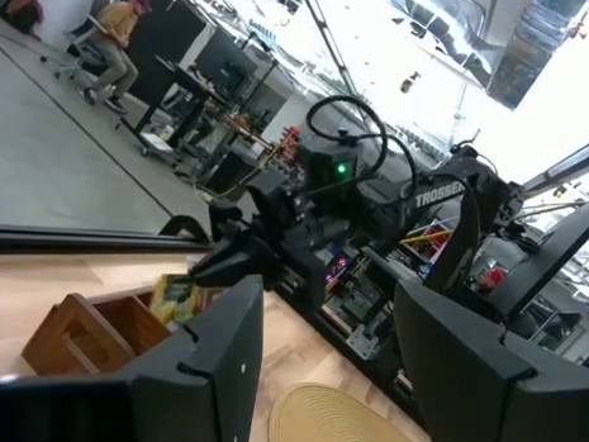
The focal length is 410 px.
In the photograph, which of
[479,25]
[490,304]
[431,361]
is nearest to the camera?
[431,361]

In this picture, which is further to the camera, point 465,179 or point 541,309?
point 541,309

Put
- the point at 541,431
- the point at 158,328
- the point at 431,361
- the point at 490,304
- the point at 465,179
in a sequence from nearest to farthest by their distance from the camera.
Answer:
1. the point at 541,431
2. the point at 431,361
3. the point at 158,328
4. the point at 465,179
5. the point at 490,304

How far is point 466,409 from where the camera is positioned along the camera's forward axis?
7.1 centimetres

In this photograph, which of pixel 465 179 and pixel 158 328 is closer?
pixel 158 328

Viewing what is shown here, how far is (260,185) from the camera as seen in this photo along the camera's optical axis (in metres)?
0.456

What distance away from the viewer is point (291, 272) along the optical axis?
43.6cm

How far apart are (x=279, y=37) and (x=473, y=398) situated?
504.1 centimetres

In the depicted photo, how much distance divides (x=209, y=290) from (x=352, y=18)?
454.5cm

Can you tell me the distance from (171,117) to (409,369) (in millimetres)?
4444

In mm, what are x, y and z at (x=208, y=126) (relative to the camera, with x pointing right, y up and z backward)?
(-886, 975, -4222)

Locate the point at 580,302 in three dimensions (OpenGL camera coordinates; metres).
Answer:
(3.018, -0.855, -4.259)

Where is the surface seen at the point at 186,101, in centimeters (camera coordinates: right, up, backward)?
(-108.8, 120.0, -414.4)

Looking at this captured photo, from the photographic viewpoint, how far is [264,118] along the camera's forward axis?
4560mm

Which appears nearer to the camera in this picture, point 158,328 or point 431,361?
point 431,361

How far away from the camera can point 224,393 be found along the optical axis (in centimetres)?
6.7

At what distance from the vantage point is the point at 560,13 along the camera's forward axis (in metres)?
2.709

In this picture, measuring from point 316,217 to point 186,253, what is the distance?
34.0 cm

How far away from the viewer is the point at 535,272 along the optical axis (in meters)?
1.170

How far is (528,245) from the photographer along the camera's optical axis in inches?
50.09

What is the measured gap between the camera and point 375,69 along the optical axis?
454.8cm

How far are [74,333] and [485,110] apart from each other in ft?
14.694

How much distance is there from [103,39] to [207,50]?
0.980 m
